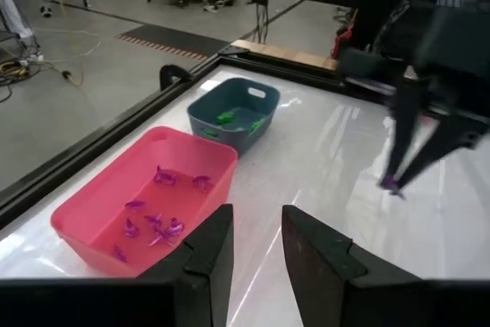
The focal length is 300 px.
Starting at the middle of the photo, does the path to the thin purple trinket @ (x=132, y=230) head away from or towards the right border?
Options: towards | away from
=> away from
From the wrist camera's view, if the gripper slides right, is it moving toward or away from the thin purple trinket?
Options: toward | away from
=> away from
